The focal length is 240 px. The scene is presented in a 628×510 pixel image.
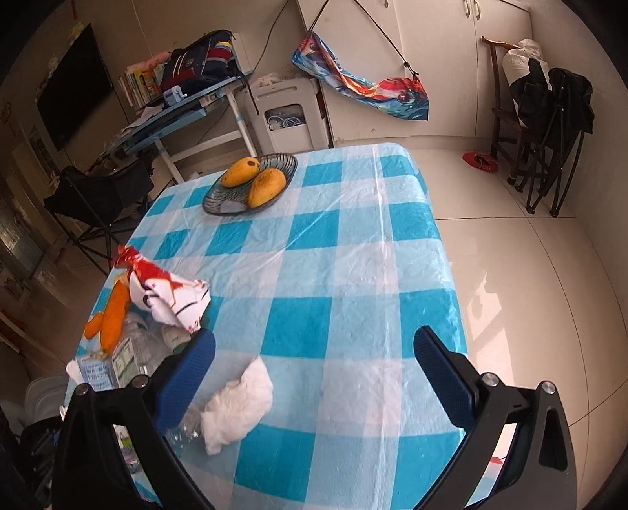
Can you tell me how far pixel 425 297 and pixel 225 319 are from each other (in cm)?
17.4

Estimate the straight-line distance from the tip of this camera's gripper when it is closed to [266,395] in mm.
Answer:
65

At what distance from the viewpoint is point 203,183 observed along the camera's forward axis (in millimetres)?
399

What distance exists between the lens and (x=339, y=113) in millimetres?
975

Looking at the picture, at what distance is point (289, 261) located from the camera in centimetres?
23.5

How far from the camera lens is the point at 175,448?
13.2 centimetres

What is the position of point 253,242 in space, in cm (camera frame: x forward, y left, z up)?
(26.6, 6.8, 2.3)

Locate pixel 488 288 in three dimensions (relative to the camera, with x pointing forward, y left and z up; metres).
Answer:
(0.573, -0.513, -0.075)

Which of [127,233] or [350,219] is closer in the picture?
[350,219]

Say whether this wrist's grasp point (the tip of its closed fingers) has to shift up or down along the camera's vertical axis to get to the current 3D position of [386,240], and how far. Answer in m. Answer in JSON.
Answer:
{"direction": "up", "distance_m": 0.058}

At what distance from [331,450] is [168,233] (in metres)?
0.360

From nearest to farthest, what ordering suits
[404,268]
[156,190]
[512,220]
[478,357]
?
[404,268] → [478,357] → [512,220] → [156,190]

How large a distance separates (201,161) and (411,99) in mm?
1342

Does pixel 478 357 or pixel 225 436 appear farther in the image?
pixel 478 357

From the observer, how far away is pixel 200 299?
0.600 feet

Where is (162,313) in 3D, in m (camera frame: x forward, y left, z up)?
(0.166, 0.123, -0.041)

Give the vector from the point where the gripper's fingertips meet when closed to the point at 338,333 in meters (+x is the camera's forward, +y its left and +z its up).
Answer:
(0.047, -0.017, -0.016)

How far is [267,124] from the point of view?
104.4cm

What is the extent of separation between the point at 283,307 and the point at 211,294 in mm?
85

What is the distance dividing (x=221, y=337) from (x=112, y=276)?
28.5cm

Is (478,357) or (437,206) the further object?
(437,206)

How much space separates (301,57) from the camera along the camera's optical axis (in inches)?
28.75

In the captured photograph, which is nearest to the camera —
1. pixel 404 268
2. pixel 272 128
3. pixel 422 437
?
pixel 422 437

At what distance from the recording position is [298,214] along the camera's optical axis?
0.910ft

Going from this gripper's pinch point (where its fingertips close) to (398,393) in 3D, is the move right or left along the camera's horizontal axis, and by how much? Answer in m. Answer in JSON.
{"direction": "right", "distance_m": 0.055}

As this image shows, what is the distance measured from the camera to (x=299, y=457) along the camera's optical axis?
122mm

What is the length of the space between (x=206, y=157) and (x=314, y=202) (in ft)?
4.849
